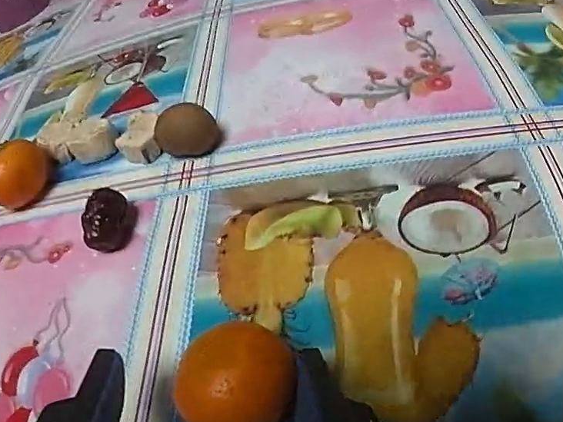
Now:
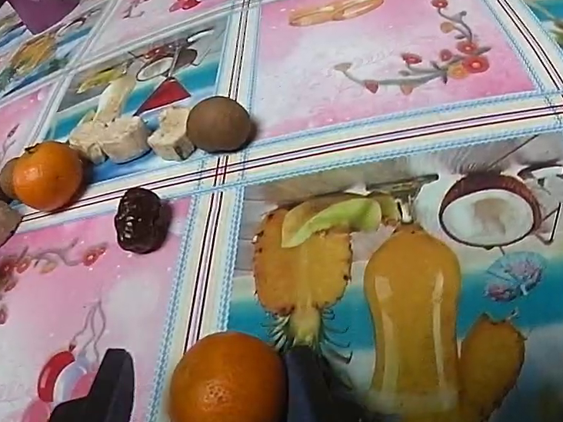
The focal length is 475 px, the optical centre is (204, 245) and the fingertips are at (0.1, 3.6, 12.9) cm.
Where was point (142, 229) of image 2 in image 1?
[109, 228]
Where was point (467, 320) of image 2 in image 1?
[423, 321]
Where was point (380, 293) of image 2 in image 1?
[340, 294]
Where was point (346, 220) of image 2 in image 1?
[308, 226]
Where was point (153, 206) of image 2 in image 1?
[120, 206]
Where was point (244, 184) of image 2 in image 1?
[210, 189]
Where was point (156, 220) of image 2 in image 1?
[122, 220]
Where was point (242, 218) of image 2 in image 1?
[207, 221]
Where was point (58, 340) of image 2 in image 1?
[21, 336]
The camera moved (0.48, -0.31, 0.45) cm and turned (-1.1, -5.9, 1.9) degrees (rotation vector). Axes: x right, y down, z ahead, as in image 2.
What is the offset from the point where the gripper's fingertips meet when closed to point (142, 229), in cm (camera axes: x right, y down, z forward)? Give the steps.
Same point in image 1: (109, 228)
Lens distortion: too large to triangulate
Estimated depth ≈ 17.3 cm
Right of the camera = (x − centre x) × depth ÷ focal length = (142 − 204) × 17.3 ÷ 475 = -2.3 cm
Down from the camera = (y − centre y) × depth ÷ focal length = (229 − 245) × 17.3 ÷ 475 = -0.6 cm
From the fingertips = (right, down, depth) − fingertips = (-2.3, -0.6, 17.3) − (0.1, 3.6, 12.9) = (-2.4, -4.2, 4.4) cm
Would the fingertips close on that exact spot? no
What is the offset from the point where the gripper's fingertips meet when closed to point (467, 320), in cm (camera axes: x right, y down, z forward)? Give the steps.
Same point in image 1: (423, 321)
Lens distortion: too large to triangulate
Estimated depth ≈ 11.2 cm
Right of the camera ≈ 7.1 cm
Down from the camera ≈ 2.0 cm
From the fingertips = (right, down, depth) − fingertips = (7.1, 2.0, 11.2) − (0.1, 3.6, 12.9) = (7.0, -1.6, -1.7) cm
Would the fingertips close on that exact spot? no
